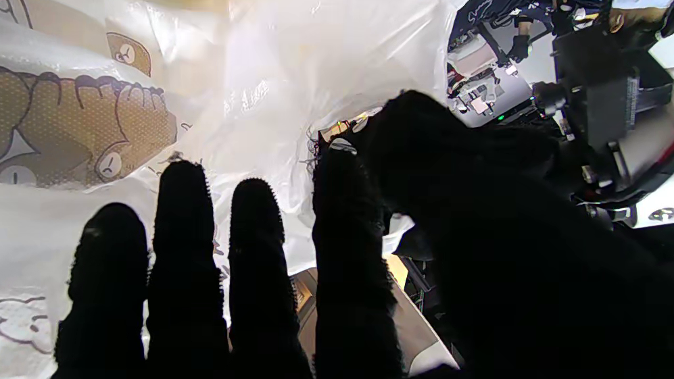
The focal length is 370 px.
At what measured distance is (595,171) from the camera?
0.663ft

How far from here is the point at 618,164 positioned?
19.4 cm

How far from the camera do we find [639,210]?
0.199 metres

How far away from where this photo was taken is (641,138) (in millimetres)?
187

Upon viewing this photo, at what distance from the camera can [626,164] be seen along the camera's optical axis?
19.2cm

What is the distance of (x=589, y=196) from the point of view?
0.677ft

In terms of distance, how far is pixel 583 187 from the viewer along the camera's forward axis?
20.7 centimetres

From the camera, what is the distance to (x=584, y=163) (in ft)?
0.672

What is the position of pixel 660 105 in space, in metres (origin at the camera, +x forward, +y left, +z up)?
(0.182, -0.141, 0.038)

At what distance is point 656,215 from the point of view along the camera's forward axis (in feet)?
0.656
